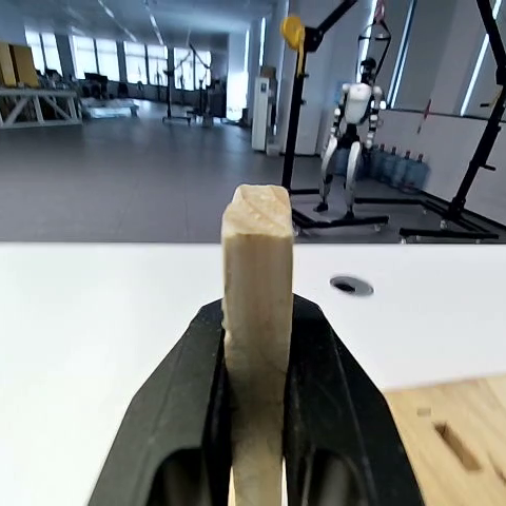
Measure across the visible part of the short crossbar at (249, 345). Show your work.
Actual size ≈ 1.3 cm
Endpoints: (224, 345), (289, 345)
Apparent size = 289 - 224 = 65 px
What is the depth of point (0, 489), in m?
0.18
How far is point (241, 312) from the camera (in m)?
0.06
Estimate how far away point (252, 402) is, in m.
0.07
